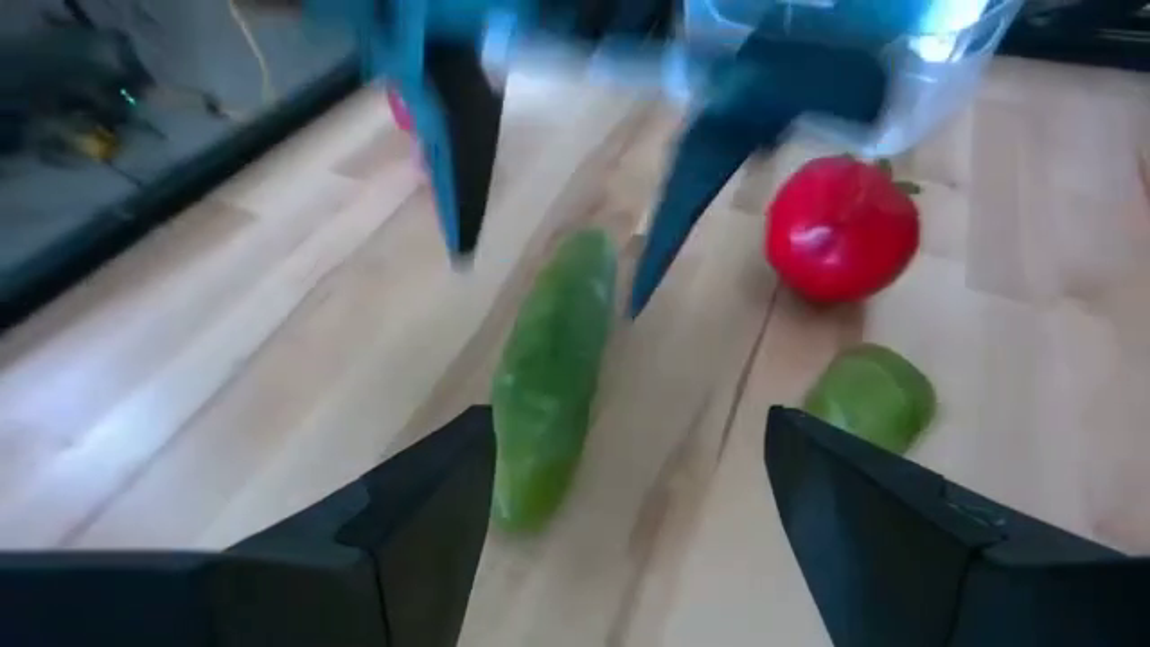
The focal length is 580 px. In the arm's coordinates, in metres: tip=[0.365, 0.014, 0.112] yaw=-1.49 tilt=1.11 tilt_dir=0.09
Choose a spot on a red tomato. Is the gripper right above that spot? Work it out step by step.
Red tomato: pixel (845, 216)
Where the gripper would land: (615, 634)
Error right in the picture ≈ 0.106 m
Error up in the picture ≈ 0.151 m
Picture right, in the arm's axes = (cos(yaw), sin(yaw)) = (cos(-1.49), sin(-1.49)) = (0.081, -0.997)
Picture up, in the arm's axes = (-sin(yaw), cos(yaw)) = (0.997, 0.081)
Move = error right × picture right + error up × picture up = 0.106 × (0.081, -0.997) + 0.151 × (0.997, 0.081) = (0.159, -0.093) m
Target = tip + move = (0.365, 0.014) + (0.159, -0.093) = (0.524, -0.079) m
Distance to move = √(0.159² + (-0.093)²) = 0.184 m
Lined up (within 0.02 m)? 0.184 ≥ 0.02, so no
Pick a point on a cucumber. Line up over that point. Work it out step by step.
Cucumber: pixel (552, 351)
Where the gripper would land: (615, 634)
Error right in the picture ≈ -0.023 m
Error up in the picture ≈ 0.092 m
Picture right, in the arm's axes = (cos(yaw), sin(yaw)) = (cos(-1.49), sin(-1.49)) = (0.081, -0.997)
Picture up, in the arm's axes = (-sin(yaw), cos(yaw)) = (0.997, 0.081)
Move = error right × picture right + error up × picture up = -0.023 × (0.081, -0.997) + 0.092 × (0.997, 0.081) = (0.090, 0.030) m
Target = tip + move = (0.365, 0.014) + (0.090, 0.030) = (0.455, 0.044) m
Distance to move = √(0.090² + 0.030²) = 0.095 m
Lined up before moving (within 0.02 m)? 0.095 ≥ 0.02, so no
